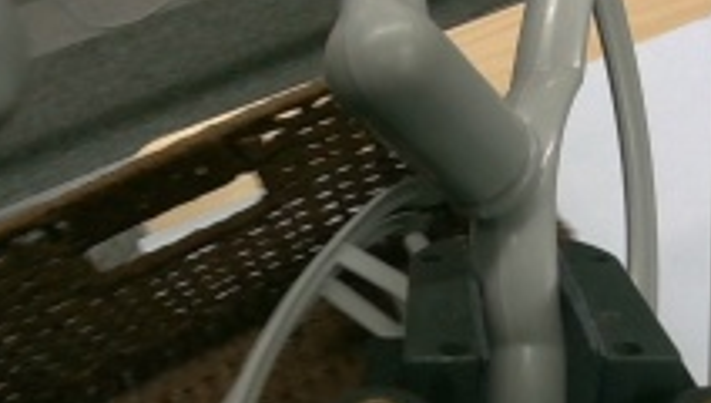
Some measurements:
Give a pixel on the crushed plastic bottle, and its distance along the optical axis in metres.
not in view
how far between the spot at (68, 354) and the spot at (51, 8)
(Unit: metres) Digits only.
1.55
i need the depth for the basket at (25, 334)
(Unit: metres) Digits only.
0.34
